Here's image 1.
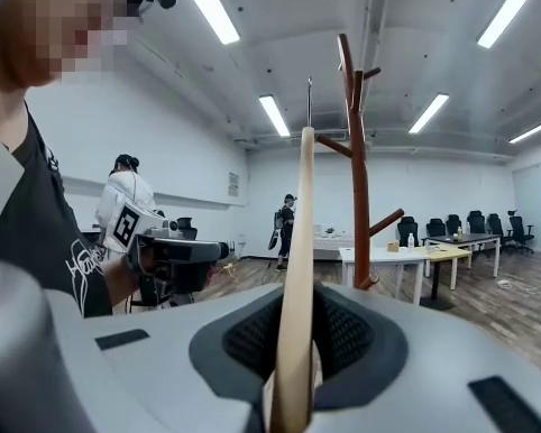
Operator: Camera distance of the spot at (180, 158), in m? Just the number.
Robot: 2.58
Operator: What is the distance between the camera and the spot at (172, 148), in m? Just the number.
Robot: 2.40
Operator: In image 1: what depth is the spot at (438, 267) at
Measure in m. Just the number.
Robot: 1.39
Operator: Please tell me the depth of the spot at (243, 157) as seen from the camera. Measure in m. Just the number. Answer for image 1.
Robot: 4.44
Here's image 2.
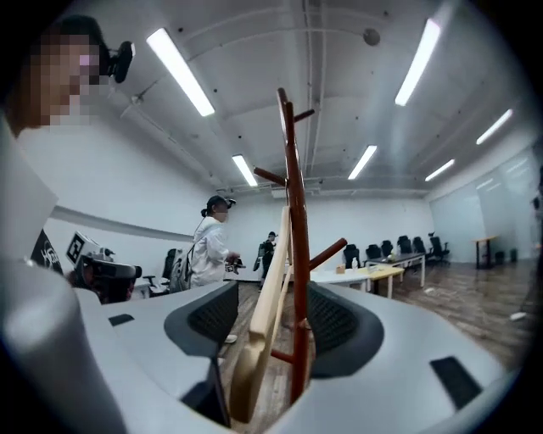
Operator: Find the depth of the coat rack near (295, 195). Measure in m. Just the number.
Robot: 0.26
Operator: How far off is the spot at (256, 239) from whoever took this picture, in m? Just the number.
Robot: 4.21
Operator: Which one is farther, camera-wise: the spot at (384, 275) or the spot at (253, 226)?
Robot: spot at (253, 226)
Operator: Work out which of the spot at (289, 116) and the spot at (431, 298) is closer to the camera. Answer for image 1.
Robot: spot at (431, 298)
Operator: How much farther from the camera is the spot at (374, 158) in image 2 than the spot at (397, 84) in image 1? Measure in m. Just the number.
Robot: 1.15
